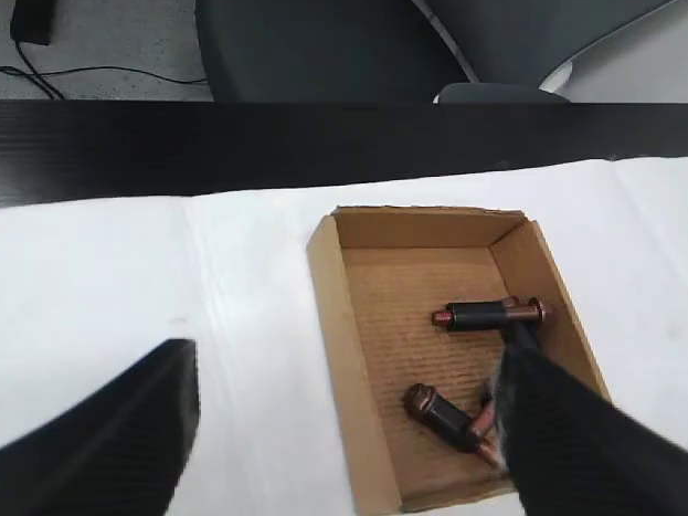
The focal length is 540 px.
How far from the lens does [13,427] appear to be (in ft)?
0.783

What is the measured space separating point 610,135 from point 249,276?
39.8 cm

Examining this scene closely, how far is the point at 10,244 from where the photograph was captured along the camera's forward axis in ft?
0.891

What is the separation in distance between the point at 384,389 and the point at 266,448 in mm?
73

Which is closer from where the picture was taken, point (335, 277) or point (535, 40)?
point (335, 277)

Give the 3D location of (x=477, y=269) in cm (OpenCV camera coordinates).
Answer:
(9.2, 0.8, 37.7)

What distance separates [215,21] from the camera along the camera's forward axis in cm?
85.6

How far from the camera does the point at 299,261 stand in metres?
0.329

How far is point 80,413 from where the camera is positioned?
0.087 m

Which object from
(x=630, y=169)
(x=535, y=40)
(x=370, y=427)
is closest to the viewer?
(x=370, y=427)

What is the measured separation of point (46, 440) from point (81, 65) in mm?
1343

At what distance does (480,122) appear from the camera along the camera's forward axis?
0.461 meters

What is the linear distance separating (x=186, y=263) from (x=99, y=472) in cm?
23.4

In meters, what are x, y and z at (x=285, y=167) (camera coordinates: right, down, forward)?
(-0.039, -0.060, 0.360)

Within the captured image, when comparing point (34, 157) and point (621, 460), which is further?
point (34, 157)

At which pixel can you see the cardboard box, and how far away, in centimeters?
[353, 360], 27.2 centimeters

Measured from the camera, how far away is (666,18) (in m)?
0.809

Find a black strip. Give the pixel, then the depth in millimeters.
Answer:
[266, 139], 365 millimeters

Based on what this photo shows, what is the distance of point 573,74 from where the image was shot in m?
0.958
